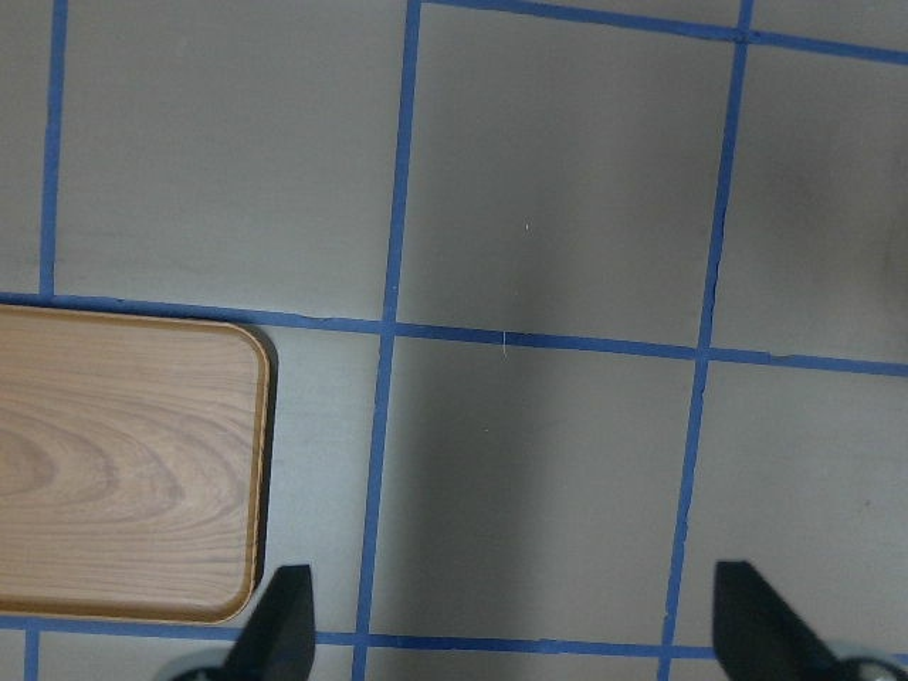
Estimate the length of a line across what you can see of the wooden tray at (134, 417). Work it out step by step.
True size ≈ 22.5 cm
Opposite edges: (119, 618), (136, 316)
Size in pixels = √((136 - 119)² + (618 - 316)²) = 302 px
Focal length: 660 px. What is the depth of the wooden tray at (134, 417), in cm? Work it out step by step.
Depth = focal length · true size / size in pixels = 660 · 22.5 / 302 = 49.2 cm
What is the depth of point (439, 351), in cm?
49.0
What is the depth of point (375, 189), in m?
0.478
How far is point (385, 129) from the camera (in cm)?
47.5
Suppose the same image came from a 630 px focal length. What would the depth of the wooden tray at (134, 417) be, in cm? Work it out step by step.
Depth = focal length · true size / size in pixels = 630 · 22.5 / 302 = 46.9 cm
